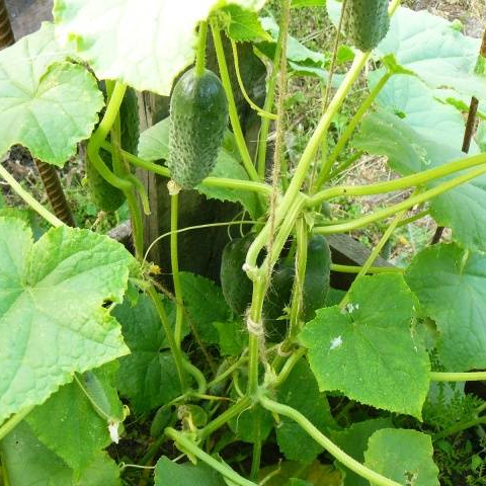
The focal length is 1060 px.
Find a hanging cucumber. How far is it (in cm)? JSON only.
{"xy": [127, 143], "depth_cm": 80.4}
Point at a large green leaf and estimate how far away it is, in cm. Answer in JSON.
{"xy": [437, 146], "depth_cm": 87.1}
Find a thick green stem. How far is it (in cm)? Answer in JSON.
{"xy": [421, 175], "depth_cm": 76.9}
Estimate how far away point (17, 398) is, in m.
0.655
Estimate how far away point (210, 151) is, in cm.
71.5
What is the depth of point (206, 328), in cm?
100.4
